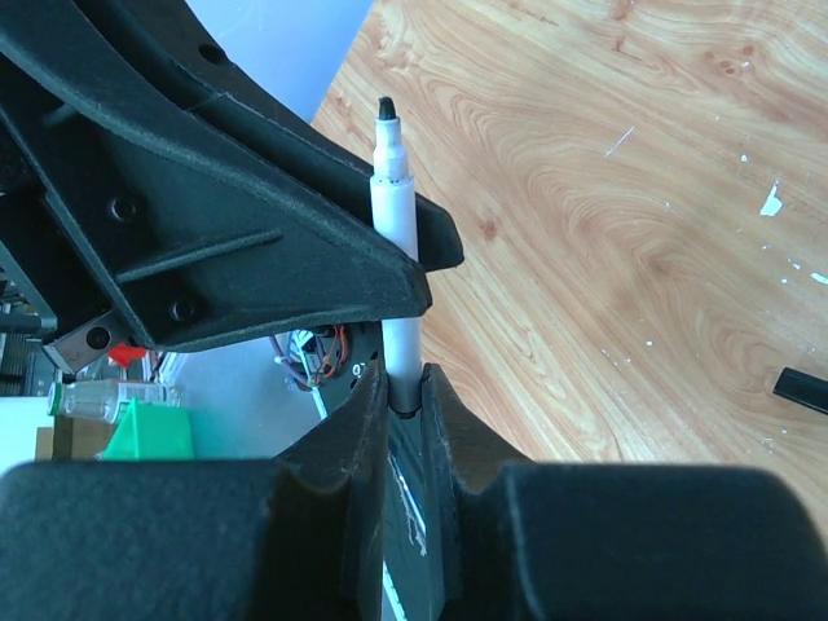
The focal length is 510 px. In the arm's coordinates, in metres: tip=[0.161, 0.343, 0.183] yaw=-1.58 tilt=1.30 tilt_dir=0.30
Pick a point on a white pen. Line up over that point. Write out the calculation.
White pen: pixel (392, 184)
Going straight down, the gripper lands at: (640, 411)
Offset right in the picture ≈ 0.042 m, after correcting for the viewing angle (in raw pixels, the point is left of the landing spot)
Offset up in the picture ≈ 0.031 m
Picture right, in the arm's axes = (cos(yaw), sin(yaw)) = (cos(-1.58), sin(-1.58)) = (-0.009, -1.000)
Picture up, in the arm's axes = (-sin(yaw), cos(yaw)) = (1.000, -0.009)
Move = offset right × picture right + offset up × picture up = 0.042 × (-0.009, -1.000) + 0.031 × (1.000, -0.009) = (0.031, -0.042) m
Goal = tip + move = (0.161, 0.343) + (0.031, -0.042) = (0.192, 0.301) m
Distance to move = √(0.031² + (-0.042)²) = 0.052 m
Lined up already (within 0.02 m)? 0.052 ≥ 0.02, so no
